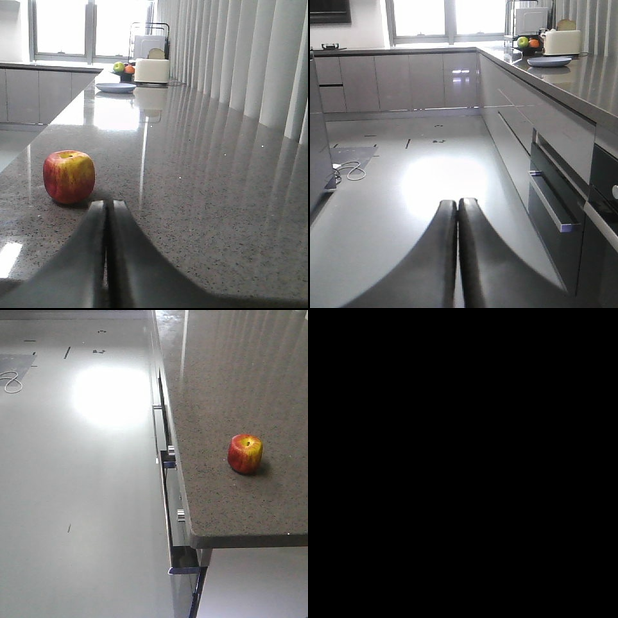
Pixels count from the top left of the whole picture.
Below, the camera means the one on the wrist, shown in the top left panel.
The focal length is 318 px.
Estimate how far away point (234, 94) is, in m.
1.292
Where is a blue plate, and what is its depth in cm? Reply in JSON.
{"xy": [115, 87], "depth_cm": 162.6}
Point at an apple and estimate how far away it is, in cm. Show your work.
Pixel: (69, 176)
Edges: (69, 150), (69, 206)
Size in the image = 206 - 150 = 56 px
True size ≈ 7.7 cm
Distance = focal length · true size / size in the image = 318 · 7.7 / 56 = 43.7 cm
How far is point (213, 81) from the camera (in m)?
1.563
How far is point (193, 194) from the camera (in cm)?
48.5
